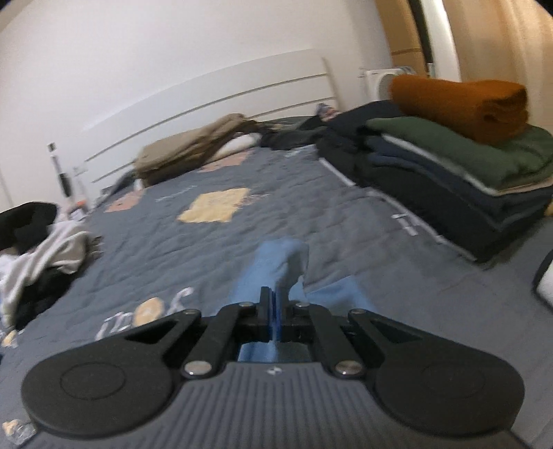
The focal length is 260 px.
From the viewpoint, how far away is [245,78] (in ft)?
4.453

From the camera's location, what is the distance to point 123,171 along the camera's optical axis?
1463 mm

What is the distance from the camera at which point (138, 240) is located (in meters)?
0.659

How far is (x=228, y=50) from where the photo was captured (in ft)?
4.233

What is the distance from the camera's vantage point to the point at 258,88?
1.390 m

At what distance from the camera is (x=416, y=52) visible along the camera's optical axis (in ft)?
3.675

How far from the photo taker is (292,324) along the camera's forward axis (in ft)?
0.292

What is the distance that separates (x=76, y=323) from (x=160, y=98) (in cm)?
141.4

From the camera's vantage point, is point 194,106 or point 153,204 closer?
point 153,204

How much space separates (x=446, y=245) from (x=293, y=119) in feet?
4.268

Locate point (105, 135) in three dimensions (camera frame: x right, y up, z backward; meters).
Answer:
(-1.128, 0.650, -1.364)

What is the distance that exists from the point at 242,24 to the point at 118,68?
863 mm

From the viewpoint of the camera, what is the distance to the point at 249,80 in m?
1.365

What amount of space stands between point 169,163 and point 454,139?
1.224 m

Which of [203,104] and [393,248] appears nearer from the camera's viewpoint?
[393,248]

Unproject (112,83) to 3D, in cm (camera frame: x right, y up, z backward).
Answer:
(-107.6, 99.0, -124.4)

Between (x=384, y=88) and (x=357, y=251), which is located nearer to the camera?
(x=357, y=251)
